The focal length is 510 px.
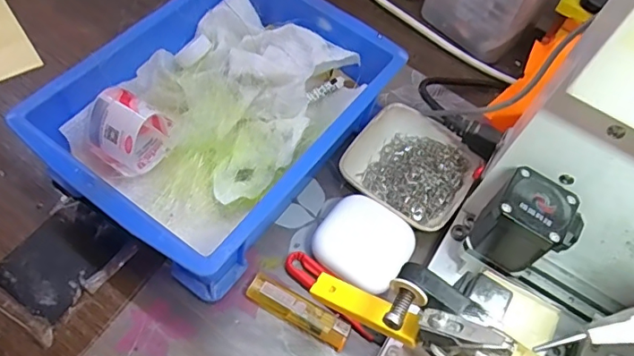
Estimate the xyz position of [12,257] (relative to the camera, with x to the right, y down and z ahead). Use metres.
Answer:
(-0.217, 0.057, 0.364)

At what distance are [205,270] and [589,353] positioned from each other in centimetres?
25.3

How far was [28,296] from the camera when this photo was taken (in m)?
0.349

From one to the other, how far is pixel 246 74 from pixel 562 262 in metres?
0.278

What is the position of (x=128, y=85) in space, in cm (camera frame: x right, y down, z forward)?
(-14.7, -7.2, 39.6)

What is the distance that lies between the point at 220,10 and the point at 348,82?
4.94 inches

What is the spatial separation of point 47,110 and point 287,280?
20.7 centimetres

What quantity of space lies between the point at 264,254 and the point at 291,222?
0.036 m

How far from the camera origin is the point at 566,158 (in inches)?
12.29

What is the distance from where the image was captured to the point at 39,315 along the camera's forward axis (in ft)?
1.135

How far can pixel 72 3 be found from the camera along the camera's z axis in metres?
0.487

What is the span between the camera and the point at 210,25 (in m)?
0.430

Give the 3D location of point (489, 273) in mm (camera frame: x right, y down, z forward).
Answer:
(115, 64, 341)

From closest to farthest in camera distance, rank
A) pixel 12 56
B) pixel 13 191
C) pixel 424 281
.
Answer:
pixel 424 281
pixel 13 191
pixel 12 56

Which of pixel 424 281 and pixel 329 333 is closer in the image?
pixel 424 281

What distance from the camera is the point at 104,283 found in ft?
1.182

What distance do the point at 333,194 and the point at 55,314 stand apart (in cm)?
22.0

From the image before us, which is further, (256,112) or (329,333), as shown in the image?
(256,112)

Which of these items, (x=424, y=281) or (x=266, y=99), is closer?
(x=424, y=281)

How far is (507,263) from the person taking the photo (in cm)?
33.6

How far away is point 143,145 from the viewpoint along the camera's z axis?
1.315ft

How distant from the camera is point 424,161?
42.3 centimetres

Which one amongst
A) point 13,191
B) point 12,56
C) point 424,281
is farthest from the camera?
point 12,56
